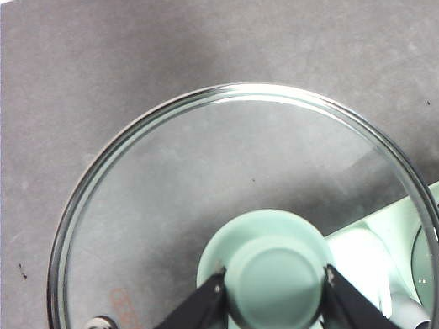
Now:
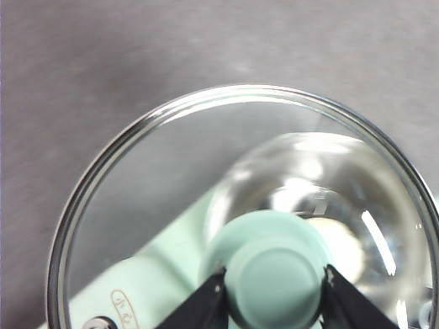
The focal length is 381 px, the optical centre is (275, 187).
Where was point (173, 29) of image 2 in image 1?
[398, 32]
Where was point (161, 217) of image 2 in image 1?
[351, 198]
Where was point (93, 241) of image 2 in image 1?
[291, 201]
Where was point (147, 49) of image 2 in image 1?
[372, 44]
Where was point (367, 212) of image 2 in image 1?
out of view
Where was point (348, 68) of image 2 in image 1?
out of view
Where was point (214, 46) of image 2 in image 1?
[431, 57]
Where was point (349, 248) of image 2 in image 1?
out of view
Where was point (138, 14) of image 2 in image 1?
[370, 11]
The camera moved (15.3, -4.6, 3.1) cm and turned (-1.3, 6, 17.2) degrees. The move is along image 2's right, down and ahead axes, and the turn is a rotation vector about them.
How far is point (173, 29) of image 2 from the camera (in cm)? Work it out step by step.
Match in image 1: (398, 32)
Lens distortion: small
Without the rotation = (398, 32) rotated by (1.3, -6, -17.2) degrees = (305, 2)
Shift in x = 305 - 173 = 132 px
Pixels from centre = 305 - 275 = 30 px
Depth = (focal length * move right - pixels from centre * move ahead) / shift = (381 * 15.3 - 30 * 3.1) / 132 = (5829.3 - 93) / 132 = 5736.3 / 132 = 43.5 cm
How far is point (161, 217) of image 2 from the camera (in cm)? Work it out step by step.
Match in image 1: (351, 198)
Lens distortion: small
Without the rotation = (351, 198) rotated by (1.3, -6, -17.2) degrees = (309, 173)
Shift in x = 309 - 161 = 148 px
Pixels from centre = 309 - 275 = 34 px
Depth = (focal length * move right - pixels from centre * move ahead) / shift = (381 * 15.3 - 34 * 3.1) / 148 = (5829.3 - 105.4) / 148 = 5723.9 / 148 = 38.7 cm
